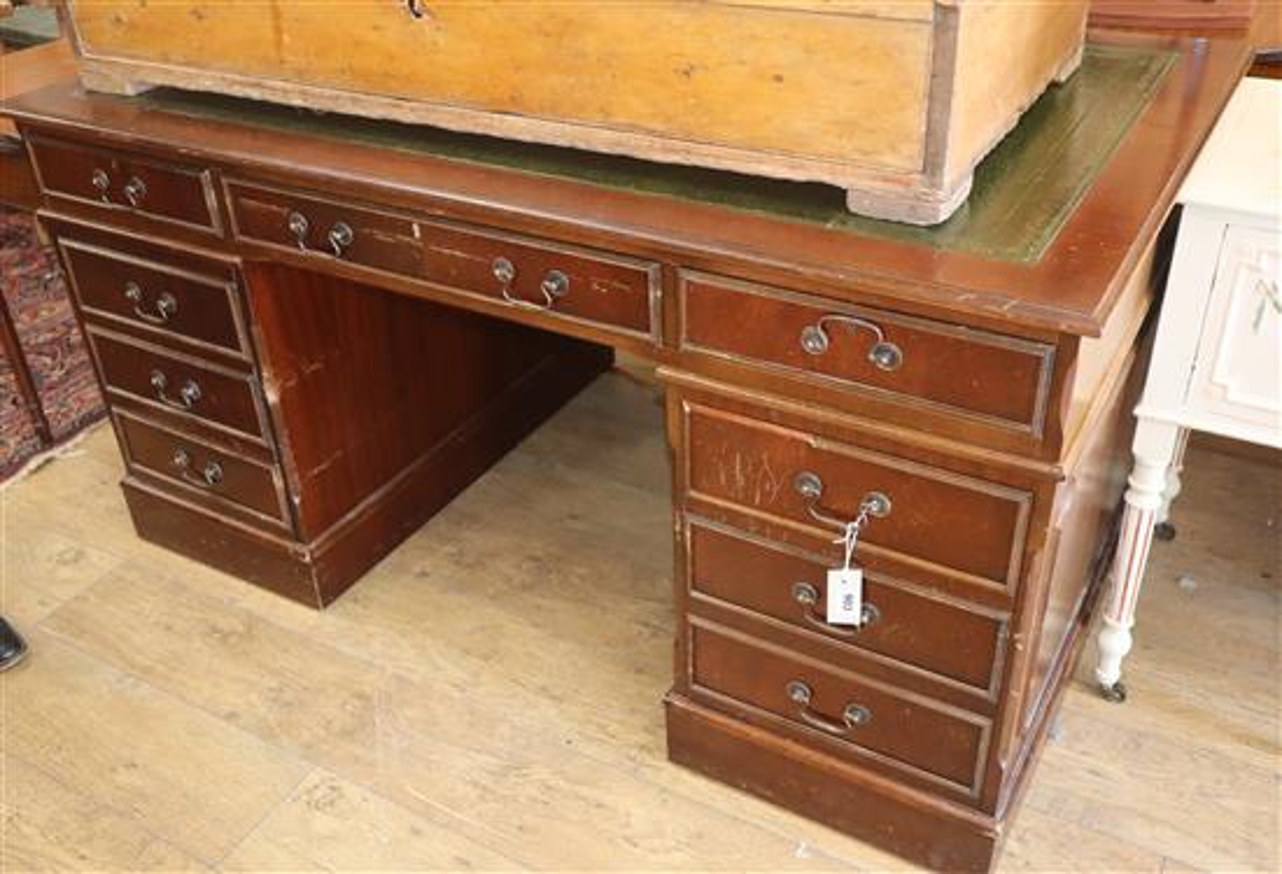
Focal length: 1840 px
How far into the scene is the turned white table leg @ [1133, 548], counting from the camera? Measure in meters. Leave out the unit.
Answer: 2.15
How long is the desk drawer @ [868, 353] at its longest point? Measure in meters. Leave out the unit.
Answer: 0.36
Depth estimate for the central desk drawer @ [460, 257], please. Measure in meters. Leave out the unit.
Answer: 1.97
